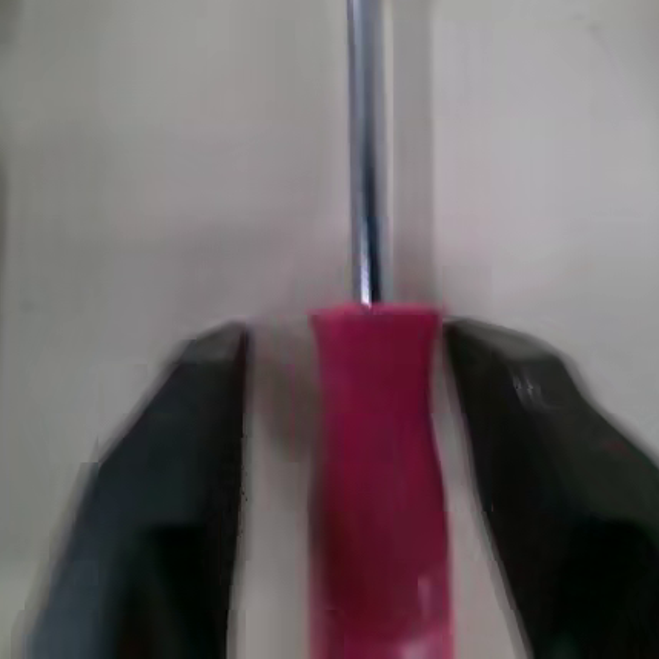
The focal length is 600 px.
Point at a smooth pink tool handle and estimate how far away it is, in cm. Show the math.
Position in the image: (381, 606)
Edges: (315, 482), (441, 482)
Size in pixels = 441 − 315 = 126 px
Actual size ≈ 1.8 cm
Depth = focal length × actual size / size in pixels = 600 × 1.8 / 126 = 8.6 cm
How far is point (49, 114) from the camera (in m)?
0.107
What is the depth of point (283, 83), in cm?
10.5
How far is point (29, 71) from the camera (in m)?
0.107
